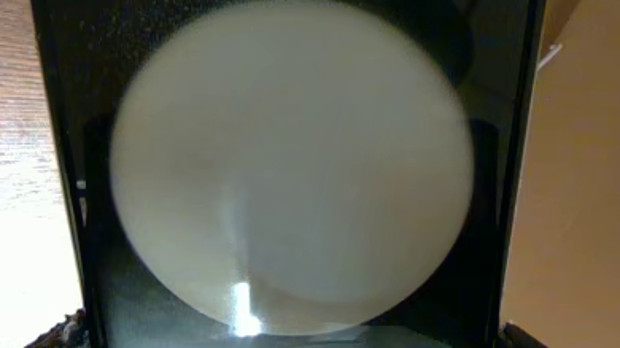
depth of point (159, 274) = 90 millimetres.
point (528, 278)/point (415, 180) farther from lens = Point (528, 278).
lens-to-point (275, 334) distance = 96 millimetres.
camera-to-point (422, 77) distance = 82 millimetres.
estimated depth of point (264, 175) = 85 millimetres.
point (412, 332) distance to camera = 97 millimetres.
